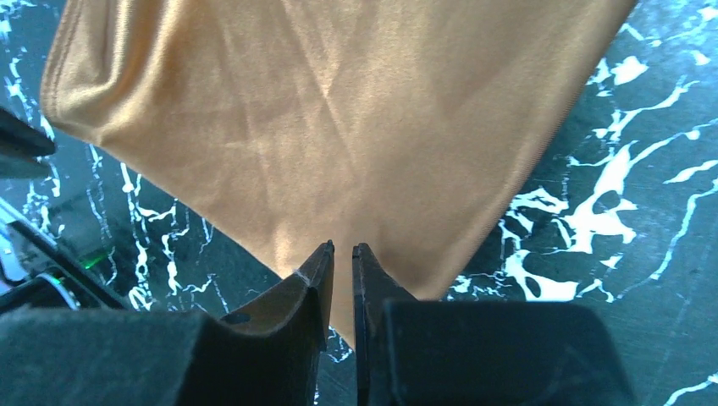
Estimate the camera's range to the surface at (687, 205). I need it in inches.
Around 4.4 inches.
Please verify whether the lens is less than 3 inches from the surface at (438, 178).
nope
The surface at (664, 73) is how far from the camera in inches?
4.0 inches.
